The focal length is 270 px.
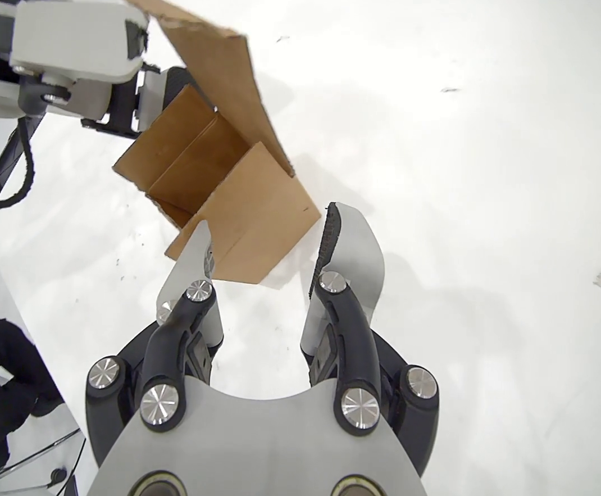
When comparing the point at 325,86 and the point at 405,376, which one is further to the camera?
the point at 325,86

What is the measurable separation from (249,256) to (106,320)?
0.660 feet

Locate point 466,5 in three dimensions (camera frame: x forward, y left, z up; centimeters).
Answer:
(21.4, -14.4, 20.6)

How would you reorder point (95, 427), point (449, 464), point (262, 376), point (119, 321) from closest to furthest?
1. point (95, 427)
2. point (449, 464)
3. point (262, 376)
4. point (119, 321)

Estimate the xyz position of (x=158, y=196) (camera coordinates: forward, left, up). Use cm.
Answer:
(18.2, 10.4, 3.5)

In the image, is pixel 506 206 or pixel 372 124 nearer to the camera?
pixel 506 206

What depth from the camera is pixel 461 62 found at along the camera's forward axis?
8.24 inches

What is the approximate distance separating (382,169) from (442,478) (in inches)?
8.10

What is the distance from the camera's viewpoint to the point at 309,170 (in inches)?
9.18

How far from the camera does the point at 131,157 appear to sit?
157mm

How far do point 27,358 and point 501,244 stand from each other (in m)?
1.203

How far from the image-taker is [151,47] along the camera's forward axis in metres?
0.333

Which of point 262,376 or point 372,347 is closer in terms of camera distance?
point 372,347

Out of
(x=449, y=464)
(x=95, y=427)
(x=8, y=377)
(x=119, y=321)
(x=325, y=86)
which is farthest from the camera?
(x=8, y=377)

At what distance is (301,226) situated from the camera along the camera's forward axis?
211mm

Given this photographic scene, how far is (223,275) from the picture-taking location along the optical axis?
18.2cm

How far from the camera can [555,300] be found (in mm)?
172

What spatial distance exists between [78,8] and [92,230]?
30.9 cm

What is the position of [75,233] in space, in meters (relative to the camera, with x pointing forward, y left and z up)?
(0.311, 0.288, 0.015)

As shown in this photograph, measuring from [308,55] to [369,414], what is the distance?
29.8cm

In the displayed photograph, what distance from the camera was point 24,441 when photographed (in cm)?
111.2

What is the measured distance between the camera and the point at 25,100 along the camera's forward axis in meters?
0.088

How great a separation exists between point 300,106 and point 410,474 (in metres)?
0.261
